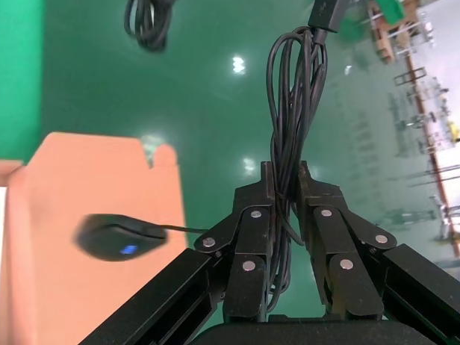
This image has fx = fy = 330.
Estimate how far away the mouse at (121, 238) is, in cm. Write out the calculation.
Actual span ≈ 15.3 cm
Opposite edges: (75, 236), (166, 240)
Span in pixels = √((166 - 75)² + (240 - 236)²) = 91 px
Distance from the camera = focal length · actual span / span in pixels = 330 · 15.3 / 91 = 55.5 cm
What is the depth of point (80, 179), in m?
0.481
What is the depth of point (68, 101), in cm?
52.3
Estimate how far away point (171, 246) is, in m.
0.595
